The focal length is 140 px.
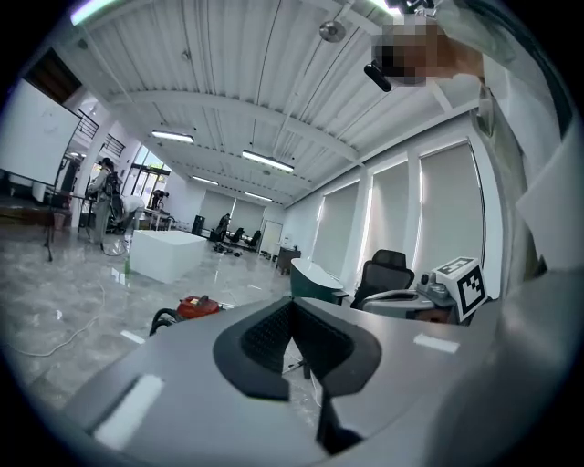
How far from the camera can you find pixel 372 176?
2246 millimetres

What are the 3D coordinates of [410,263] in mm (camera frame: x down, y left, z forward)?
(382, -1398, 1295)

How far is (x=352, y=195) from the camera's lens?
2760 millimetres

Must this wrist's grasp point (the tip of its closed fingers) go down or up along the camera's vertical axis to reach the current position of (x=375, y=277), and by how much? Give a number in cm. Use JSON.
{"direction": "down", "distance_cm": 44.0}

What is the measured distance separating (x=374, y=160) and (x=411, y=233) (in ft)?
4.983

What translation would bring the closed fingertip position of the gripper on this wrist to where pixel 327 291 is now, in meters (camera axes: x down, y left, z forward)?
(0.812, -0.506, 1.715)

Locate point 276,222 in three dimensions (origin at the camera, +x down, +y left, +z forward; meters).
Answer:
(-0.338, 0.548, 5.343)

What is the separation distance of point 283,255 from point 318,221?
1.519 meters

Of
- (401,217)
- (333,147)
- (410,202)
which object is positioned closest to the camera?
(410,202)

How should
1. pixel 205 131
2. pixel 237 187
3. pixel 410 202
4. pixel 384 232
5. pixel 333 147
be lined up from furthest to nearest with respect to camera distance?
pixel 237 187 > pixel 205 131 > pixel 333 147 > pixel 384 232 > pixel 410 202

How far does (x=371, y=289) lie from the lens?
4.004 feet

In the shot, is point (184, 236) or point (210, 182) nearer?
point (184, 236)

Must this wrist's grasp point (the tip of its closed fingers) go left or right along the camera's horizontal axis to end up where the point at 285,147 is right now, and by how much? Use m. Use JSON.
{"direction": "left", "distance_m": 0.134}

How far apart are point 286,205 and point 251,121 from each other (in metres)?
3.456

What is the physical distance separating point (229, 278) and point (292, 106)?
120.52 inches

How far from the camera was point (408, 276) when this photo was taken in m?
1.032

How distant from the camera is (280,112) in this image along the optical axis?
1831mm

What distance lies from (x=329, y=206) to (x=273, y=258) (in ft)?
9.883

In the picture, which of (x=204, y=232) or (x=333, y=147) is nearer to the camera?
(x=333, y=147)

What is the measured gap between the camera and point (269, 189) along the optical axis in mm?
4976

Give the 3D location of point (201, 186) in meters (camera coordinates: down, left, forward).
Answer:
(-1.682, 3.405, 4.558)

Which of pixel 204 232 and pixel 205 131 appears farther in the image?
pixel 204 232

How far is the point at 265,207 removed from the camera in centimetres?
533.6

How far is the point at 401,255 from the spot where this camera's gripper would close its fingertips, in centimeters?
149.8

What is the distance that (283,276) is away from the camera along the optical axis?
12.206 feet

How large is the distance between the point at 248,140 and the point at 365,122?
2402mm

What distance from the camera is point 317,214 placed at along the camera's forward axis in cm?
397.0
